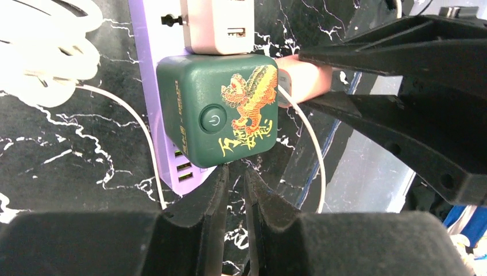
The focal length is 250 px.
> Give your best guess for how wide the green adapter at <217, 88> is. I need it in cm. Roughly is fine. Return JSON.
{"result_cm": 7}
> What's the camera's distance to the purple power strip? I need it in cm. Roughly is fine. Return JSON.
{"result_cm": 15}
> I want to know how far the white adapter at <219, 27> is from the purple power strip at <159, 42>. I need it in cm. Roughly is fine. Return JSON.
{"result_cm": 4}
